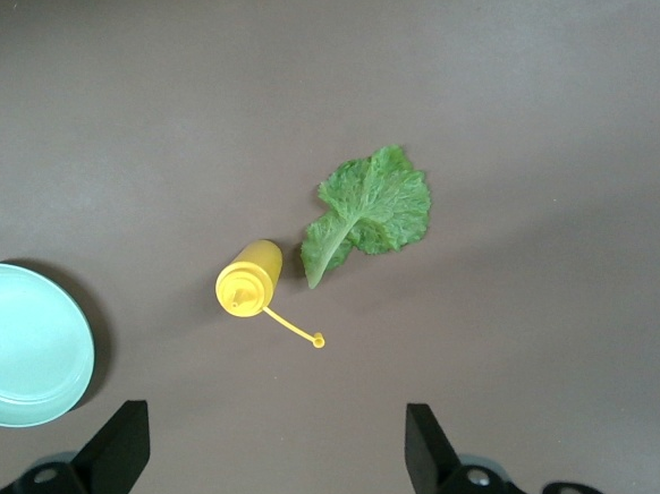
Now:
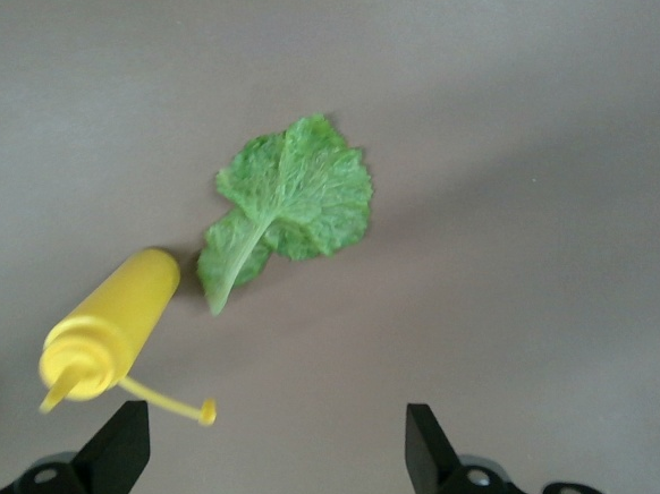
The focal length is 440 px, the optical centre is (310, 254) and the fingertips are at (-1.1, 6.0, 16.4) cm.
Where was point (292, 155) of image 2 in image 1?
[375, 172]
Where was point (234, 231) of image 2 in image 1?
[328, 227]
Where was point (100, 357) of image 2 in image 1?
[258, 286]
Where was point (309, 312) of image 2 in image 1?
[377, 297]
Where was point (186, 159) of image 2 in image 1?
[296, 174]
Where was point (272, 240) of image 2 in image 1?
[356, 236]
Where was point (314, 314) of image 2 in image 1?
[381, 299]
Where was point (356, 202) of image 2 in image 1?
[418, 210]
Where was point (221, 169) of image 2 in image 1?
[322, 182]
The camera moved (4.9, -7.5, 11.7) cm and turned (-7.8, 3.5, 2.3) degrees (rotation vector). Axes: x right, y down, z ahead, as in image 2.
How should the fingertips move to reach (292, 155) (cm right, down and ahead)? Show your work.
Same point in image 1: (375, 172)
Lens distortion: small
Without the rotation = (375, 172) rotated by (7.8, -3.5, -2.3) degrees = (345, 107)
Shift in x = 345 − 292 = 53 px
Pixels from centre = 345 − 310 = 35 px
Depth = (focal length × move right − pixels from centre × move ahead) ÷ shift = (440 × 4.9 − 35 × 11.7) ÷ 53 = (2156 − 409.5) ÷ 53 = 1746.5 ÷ 53 = 33.0 cm
Right of the camera = (x − centre x) × depth ÷ focal length = (292 − 310) × 33.0 ÷ 440 = -1.4 cm
Down from the camera = (y − centre y) × depth ÷ focal length = (155 − 254) × 33.0 ÷ 440 = -7.4 cm
From the fingertips = (right, down, depth) − fingertips = (-1.4, -7.4, 33.0) − (-1.1, 6.0, 16.4) = (-0.3, -13.4, 16.6) cm
Between the fingers? no
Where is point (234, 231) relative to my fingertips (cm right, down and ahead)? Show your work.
Same point in image 1: (328, 227)
Lens distortion: small
Without the rotation = (328, 227) rotated by (7.8, -3.5, -2.3) degrees = (299, 166)
Shift in x = 299 − 234 = 65 px
Pixels from centre = 299 − 310 = -11 px
Depth = (focal length × move right − pixels from centre × move ahead) ÷ shift = (440 × 4.9 − (-11) × 11.7) ÷ 65 = (2156 − (-128.7)) ÷ 65 = 2284.7 ÷ 65 = 35.1 cm
Right of the camera = (x − centre x) × depth ÷ focal length = (234 − 310) × 35.1 ÷ 440 = -6.1 cm
Down from the camera = (y − centre y) × depth ÷ focal length = (231 − 254) × 35.1 ÷ 440 = -1.8 cm
From the fingertips = (right, down, depth) − fingertips = (-6.1, -1.8, 35.1) − (-1.1, 6.0, 16.4) = (-5.0, -7.8, 18.7) cm
Between the fingers? no
